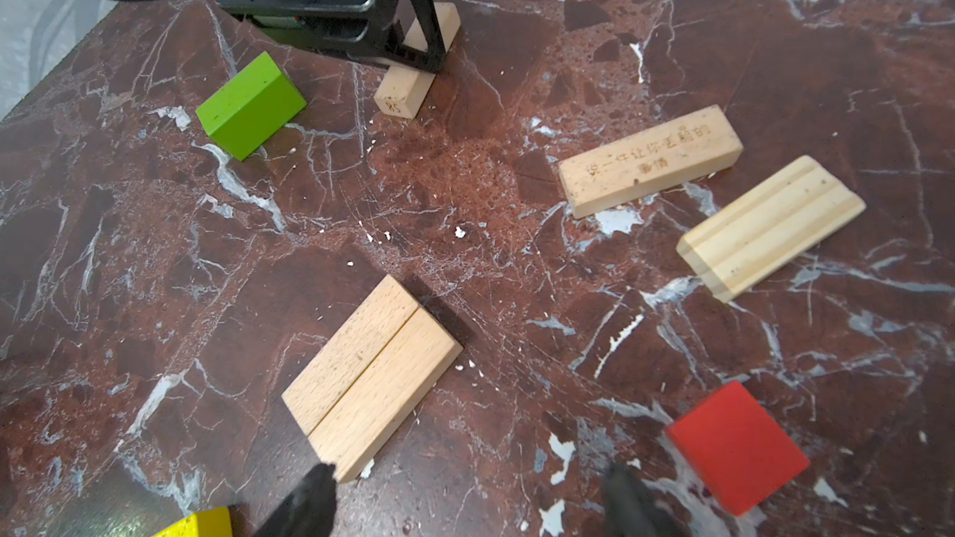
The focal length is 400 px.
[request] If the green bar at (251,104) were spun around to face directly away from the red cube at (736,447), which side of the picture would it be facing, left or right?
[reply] left
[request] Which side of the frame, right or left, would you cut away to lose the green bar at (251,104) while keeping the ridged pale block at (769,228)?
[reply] left
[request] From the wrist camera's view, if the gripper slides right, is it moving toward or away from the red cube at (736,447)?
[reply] toward
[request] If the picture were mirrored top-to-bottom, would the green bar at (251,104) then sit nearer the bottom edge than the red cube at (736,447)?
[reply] yes
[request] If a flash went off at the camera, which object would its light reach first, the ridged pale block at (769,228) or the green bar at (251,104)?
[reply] the ridged pale block
